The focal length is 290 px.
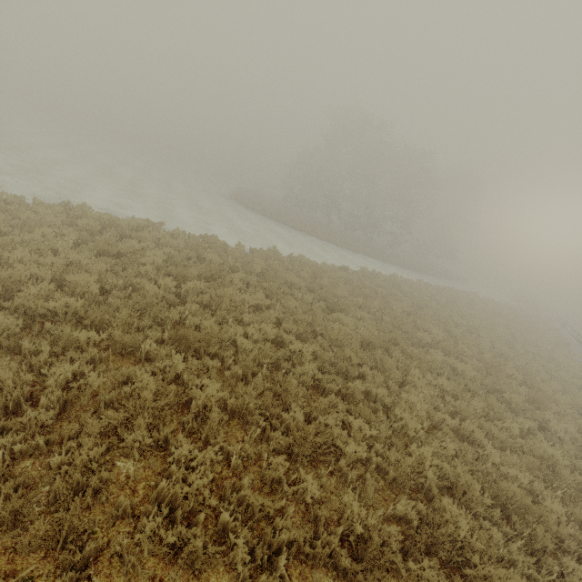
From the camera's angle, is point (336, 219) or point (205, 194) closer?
point (205, 194)

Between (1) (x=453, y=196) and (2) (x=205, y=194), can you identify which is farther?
(1) (x=453, y=196)

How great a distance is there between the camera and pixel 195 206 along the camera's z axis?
24141 millimetres

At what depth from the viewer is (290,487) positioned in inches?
175

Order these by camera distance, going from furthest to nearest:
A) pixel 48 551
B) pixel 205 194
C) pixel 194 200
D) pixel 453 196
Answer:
pixel 453 196 → pixel 205 194 → pixel 194 200 → pixel 48 551

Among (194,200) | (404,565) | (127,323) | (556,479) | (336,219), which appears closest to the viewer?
(404,565)

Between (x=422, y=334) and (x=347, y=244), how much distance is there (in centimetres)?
2328

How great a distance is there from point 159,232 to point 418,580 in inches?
514

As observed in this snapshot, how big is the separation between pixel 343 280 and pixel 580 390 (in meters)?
12.8

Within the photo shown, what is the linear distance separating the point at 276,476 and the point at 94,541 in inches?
88.4

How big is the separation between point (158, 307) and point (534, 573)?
8.10 meters

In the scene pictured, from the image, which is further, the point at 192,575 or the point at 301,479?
the point at 301,479

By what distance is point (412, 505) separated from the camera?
4.69m

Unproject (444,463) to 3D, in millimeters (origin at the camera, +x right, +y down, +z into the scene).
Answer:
(3040, 3419, 5773)

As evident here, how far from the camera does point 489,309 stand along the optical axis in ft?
86.7

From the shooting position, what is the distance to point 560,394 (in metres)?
12.2

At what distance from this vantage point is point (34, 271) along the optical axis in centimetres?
636

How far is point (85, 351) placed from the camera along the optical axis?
5.16 m

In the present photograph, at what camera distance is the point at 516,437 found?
827 cm

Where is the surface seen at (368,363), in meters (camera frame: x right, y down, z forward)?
(2.26, 2.10, 8.45)

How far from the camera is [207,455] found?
3998 millimetres

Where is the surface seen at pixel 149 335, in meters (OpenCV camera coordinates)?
(-3.00, 0.93, 6.16)
